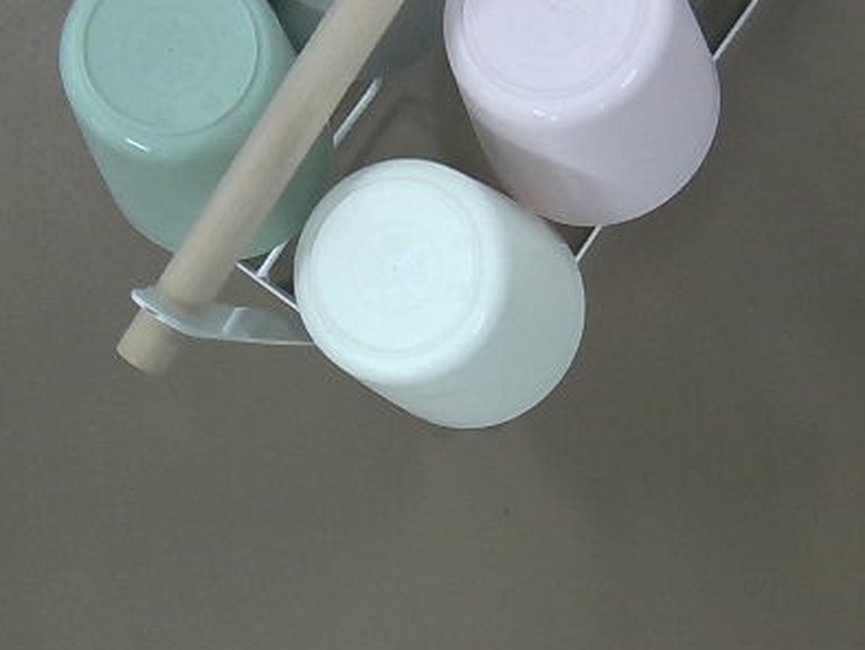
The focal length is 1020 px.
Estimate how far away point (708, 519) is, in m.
0.404
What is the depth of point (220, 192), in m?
0.246
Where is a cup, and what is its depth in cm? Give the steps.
Pixel: (582, 64)
Edge pixels: (469, 109), (693, 13)
Span in pixels = √((693 − 469)² + (109 − 13)²) = 244 px
Real span ≈ 6.1 cm
Depth = focal length × real span ÷ span in pixels = 1020 × 6.1 ÷ 244 = 25.5 cm
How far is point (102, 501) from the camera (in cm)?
43.7
